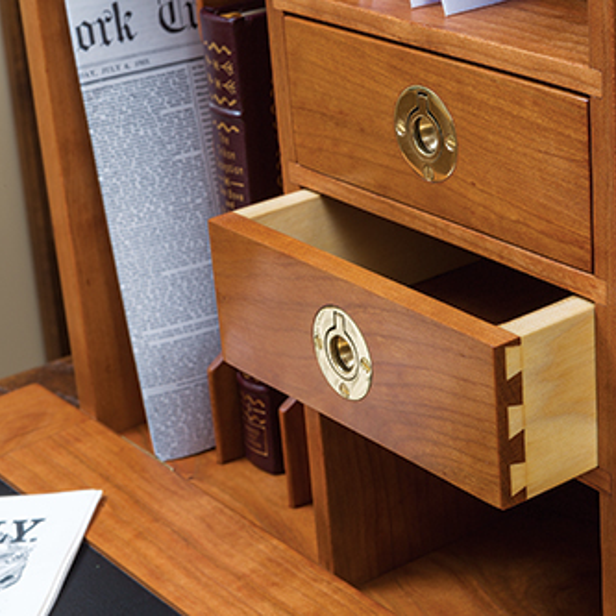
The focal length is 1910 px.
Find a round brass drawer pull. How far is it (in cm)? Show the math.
Pixel: (426, 134)
Opposite edges: (411, 86), (441, 180)
Span in the image = √((441 - 411)² + (180 - 86)²) = 99 px
True span ≈ 5.1 cm
Distance from the camera = focal length × true span / span in the image = 1910 × 5.1 / 99 = 98.4 cm
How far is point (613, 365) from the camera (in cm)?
93.4
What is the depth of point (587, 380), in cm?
93.9
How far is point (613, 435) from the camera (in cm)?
95.0
